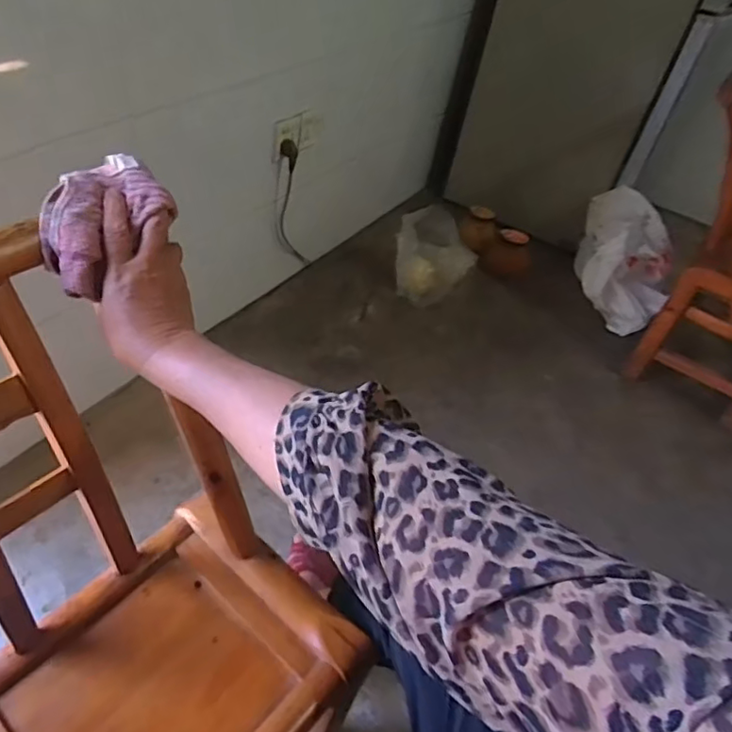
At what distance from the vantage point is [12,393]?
18.50 inches

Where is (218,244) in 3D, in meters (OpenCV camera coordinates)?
(-0.352, -0.287, 1.375)

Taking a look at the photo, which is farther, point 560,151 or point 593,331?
point 560,151

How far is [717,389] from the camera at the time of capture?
1472 mm

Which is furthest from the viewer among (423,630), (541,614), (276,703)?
(276,703)

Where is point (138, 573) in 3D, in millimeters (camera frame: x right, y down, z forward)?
(-249, 226, 629)

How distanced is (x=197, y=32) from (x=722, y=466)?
4.771 feet

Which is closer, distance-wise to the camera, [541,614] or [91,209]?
[541,614]

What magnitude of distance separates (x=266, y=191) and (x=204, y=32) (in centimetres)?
34.3

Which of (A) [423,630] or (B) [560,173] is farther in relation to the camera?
(B) [560,173]

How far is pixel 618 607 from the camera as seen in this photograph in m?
0.25

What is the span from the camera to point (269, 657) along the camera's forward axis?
1.984ft

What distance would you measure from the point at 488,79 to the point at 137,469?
61.05 inches

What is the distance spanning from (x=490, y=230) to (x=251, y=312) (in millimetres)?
761

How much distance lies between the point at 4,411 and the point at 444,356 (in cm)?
112.8

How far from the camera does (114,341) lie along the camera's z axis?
478 millimetres

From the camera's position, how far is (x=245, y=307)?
1.47 metres

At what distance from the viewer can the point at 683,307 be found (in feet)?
4.75

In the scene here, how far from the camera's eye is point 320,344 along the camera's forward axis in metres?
1.45

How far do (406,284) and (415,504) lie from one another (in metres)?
1.32

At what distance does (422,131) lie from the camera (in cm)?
196.1

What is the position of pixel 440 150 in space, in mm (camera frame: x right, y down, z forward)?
(244, -732, 2061)

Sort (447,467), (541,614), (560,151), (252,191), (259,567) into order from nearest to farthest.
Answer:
(541,614) < (447,467) < (259,567) < (252,191) < (560,151)
